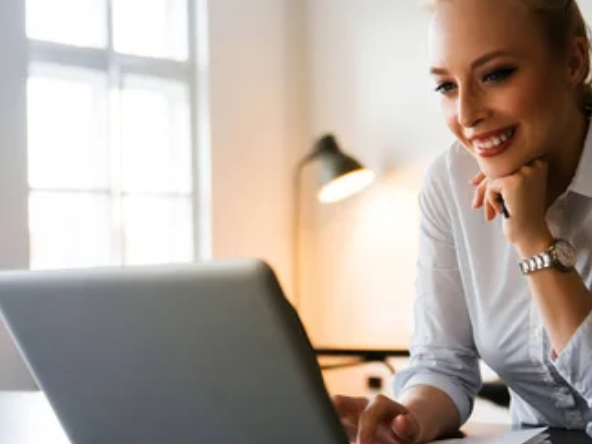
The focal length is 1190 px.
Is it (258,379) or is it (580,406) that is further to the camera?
(580,406)

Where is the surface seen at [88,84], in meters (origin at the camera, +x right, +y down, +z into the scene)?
(-0.89, -0.59, 5.17)

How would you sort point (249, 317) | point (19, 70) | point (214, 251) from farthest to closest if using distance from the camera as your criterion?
point (214, 251) → point (19, 70) → point (249, 317)

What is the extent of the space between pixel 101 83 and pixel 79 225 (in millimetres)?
630

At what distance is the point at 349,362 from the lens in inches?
217

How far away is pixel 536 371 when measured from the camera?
1573 mm

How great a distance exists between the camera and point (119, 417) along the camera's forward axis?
1.05m

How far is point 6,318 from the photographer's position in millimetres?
1097

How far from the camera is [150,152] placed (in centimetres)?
543

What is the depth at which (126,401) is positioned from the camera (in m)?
1.03

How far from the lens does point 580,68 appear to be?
1.62 m

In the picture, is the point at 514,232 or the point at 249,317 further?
the point at 514,232

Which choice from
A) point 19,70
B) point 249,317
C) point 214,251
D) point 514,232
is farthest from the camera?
point 214,251

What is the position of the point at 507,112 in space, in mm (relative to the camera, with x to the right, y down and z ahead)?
(268, -139, 1503)

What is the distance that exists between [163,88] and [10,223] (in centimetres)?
122

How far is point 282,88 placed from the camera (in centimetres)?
584

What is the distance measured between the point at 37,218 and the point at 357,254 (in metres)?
1.53

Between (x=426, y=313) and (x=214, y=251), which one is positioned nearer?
(x=426, y=313)

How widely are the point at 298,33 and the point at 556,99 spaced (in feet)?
14.6

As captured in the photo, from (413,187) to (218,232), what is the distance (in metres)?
0.92

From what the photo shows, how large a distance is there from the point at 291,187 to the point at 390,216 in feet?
2.02

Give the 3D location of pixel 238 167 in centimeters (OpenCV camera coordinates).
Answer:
(-27, -26, 561)

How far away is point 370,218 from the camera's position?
5574 mm
